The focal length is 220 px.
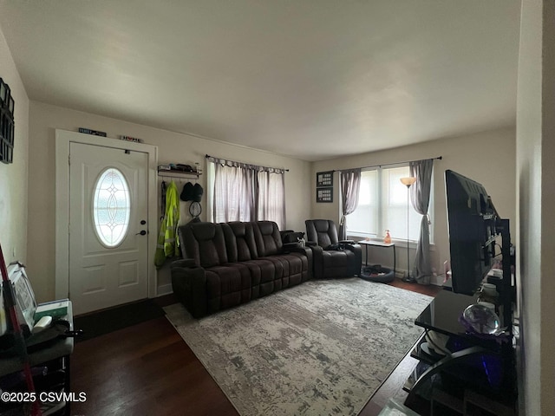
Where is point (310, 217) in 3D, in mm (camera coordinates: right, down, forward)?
(837, 257, 5777)

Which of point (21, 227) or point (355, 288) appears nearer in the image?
point (21, 227)

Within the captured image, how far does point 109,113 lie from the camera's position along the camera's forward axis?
2809mm

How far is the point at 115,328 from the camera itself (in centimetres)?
240

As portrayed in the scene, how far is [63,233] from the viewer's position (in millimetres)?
2631

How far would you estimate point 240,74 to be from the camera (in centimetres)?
194

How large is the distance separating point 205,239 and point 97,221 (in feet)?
4.40

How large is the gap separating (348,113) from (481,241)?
220 centimetres

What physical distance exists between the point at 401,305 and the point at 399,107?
2.46 metres

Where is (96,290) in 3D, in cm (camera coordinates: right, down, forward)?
(-228, 104, 283)

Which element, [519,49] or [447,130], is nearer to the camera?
[519,49]

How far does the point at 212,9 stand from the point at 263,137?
94.8 inches

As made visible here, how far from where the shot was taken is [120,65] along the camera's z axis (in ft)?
5.96

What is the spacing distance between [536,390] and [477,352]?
541mm

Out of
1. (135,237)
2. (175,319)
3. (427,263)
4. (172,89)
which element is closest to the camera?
(172,89)

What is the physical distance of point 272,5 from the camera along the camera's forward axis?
128 centimetres

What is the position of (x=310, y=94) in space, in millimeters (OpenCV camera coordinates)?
(336, -1149, 2262)

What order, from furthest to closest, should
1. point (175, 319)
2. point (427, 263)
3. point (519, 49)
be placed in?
point (427, 263)
point (175, 319)
point (519, 49)

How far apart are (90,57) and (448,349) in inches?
120

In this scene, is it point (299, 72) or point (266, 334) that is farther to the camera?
point (266, 334)

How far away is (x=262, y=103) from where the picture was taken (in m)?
2.49

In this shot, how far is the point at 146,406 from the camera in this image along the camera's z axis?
1.48 m

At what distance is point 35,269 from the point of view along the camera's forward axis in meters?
2.49
